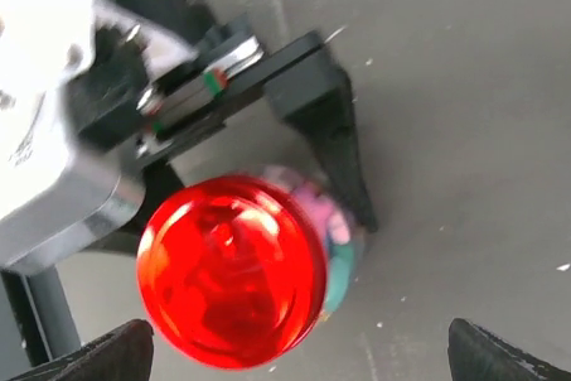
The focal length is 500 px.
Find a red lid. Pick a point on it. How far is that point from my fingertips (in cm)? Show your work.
Where the fingertips would meet: pixel (300, 332), depth ≈ 14.9 cm
Red lid: pixel (230, 261), depth ≈ 15.9 cm
Ahead = object depth − fingertip depth = 15.9 − 14.9 = 1.0 cm
Right of the fingertips ≈ -2.3 cm
Down from the fingertips ≈ -2.1 cm
Straight-line distance = √(ahead² + right² + down²) = √(1.0² + (-2.3)² + (-2.1)²) = 3.3 cm
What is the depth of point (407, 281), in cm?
28.4
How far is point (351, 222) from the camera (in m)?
0.217
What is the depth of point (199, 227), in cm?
16.0
